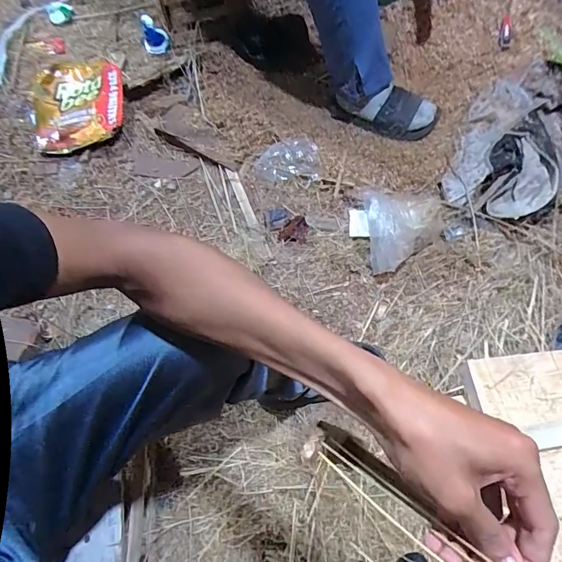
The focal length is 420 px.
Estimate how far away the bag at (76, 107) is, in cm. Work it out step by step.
Opposite edges: (70, 62), (70, 154)
True span ≈ 23.1 cm
Span in pixels = 154 − 62 = 92 px
Depth = focal length × true span ÷ span in pixels = 420 × 23.1 ÷ 92 = 105.5 cm
